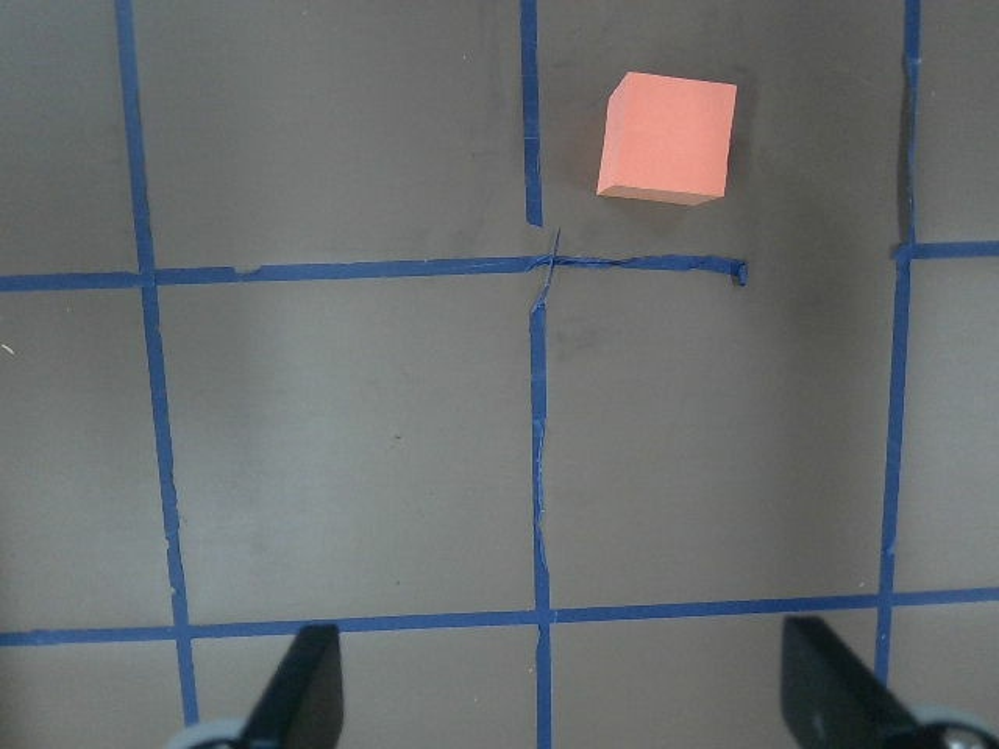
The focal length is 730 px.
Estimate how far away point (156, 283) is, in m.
0.45
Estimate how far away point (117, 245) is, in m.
0.45
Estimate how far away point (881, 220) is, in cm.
45.9
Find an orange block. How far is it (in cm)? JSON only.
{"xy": [667, 133], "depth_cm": 38.9}
